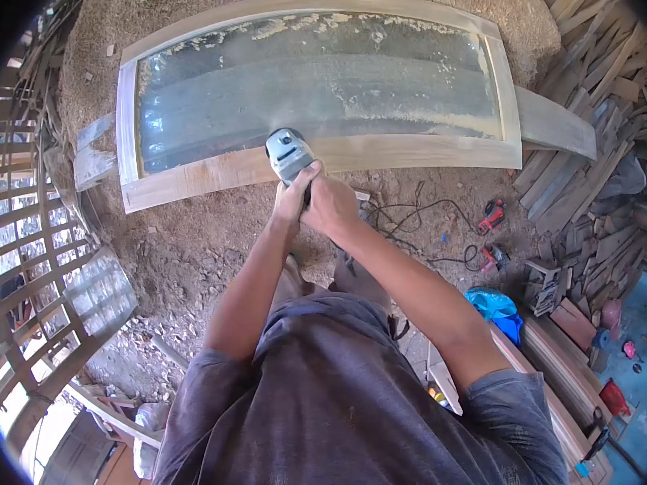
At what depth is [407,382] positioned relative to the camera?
0.869ft

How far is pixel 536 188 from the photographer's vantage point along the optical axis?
133.8 cm

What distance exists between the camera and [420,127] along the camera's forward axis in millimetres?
510

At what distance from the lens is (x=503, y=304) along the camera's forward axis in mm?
1288

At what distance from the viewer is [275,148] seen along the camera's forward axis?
1.363ft

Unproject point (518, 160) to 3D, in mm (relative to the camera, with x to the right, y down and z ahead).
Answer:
(561, -248, 530)

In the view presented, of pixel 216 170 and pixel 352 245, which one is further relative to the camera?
pixel 216 170

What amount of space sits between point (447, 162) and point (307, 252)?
38.85 inches

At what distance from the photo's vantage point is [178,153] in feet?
1.620

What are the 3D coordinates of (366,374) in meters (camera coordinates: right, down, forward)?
(0.049, 0.155, 0.261)

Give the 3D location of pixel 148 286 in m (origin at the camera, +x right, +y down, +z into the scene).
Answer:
(-1.134, 0.267, 1.297)

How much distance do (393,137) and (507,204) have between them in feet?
4.932

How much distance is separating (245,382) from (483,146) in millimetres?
725

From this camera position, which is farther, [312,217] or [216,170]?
[216,170]

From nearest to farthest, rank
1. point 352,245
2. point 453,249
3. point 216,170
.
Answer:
point 352,245 < point 216,170 < point 453,249

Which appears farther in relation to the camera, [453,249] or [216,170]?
[453,249]

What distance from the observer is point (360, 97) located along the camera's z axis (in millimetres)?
486

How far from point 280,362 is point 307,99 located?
510 millimetres

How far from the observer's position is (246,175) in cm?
51.1

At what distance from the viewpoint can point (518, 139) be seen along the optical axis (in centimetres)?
50.8

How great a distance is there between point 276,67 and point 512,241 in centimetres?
193.6

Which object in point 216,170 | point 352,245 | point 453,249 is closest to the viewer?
point 352,245

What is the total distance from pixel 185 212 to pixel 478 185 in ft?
5.778
